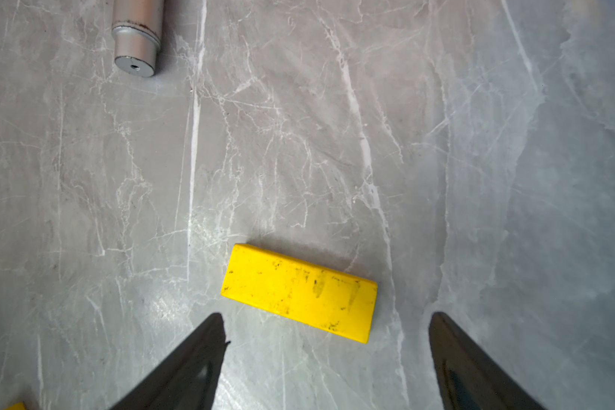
does the gripper's pointing line pass within 4.8 centimeters of the yellow block near [298, 290]
Reply YES or NO. YES.
How far should the fingers shift up or down, in the wrist frame, to be in line with the grey metal cylinder (centimeters)? Up by 10.3 centimeters.
Tell me the sideways offset of the grey metal cylinder relative to the end effector. (in centimeters) Left by 14.3 centimeters.
How much approach distance remains between the fingertips and the grey metal cylinder (centimeters)? ~15.1 centimeters.
In gripper-forward terms, how far away is the yellow block near [298, 290] from the tips (centimeters)? ~4.2 centimeters.
